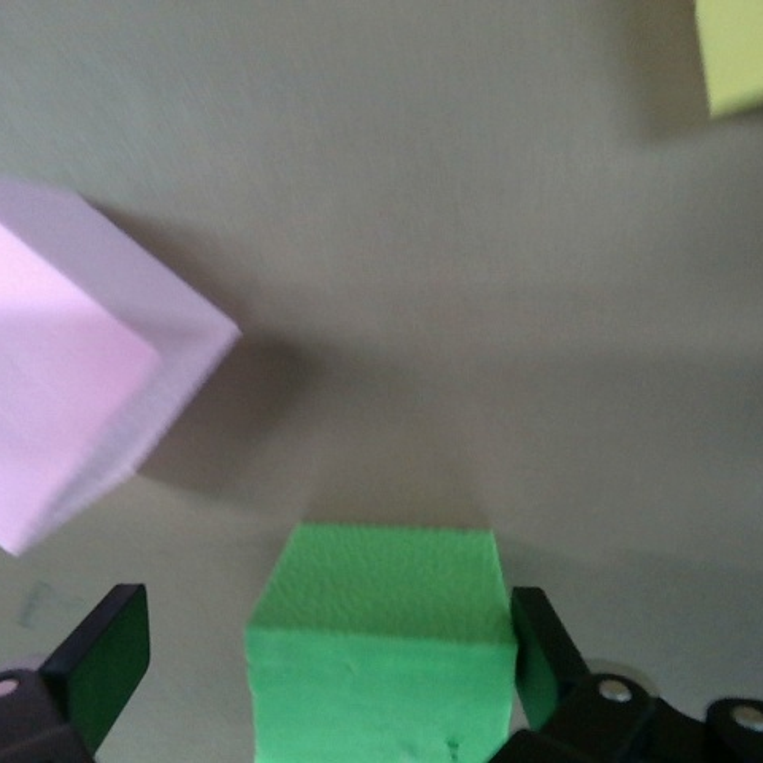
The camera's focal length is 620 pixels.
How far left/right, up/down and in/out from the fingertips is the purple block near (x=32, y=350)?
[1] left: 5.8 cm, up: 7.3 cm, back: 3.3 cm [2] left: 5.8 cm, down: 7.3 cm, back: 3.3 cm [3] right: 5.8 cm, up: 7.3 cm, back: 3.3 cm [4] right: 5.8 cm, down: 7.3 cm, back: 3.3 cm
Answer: [1]
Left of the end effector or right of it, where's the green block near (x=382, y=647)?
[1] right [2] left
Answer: [1]
